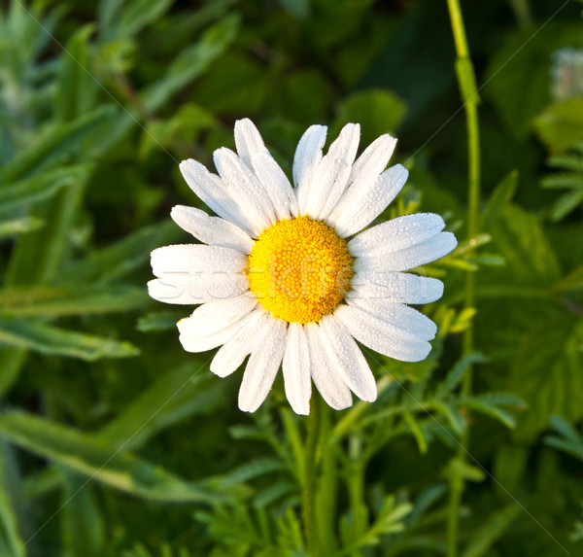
The yellow disc floret lies at roughly 16.6 cm from the camera.
The white petal at column 409, row 256 lies at roughly 16.5 cm from the camera.
The white daisy flower lies at roughly 16.7 cm from the camera.
The true width of the yellow disc floret is 1.6 cm.
To fit around the white daisy flower, the fingers should spread 4.4 cm.
The longest measurement of the white petal at column 409, row 256 is around 1.6 cm.
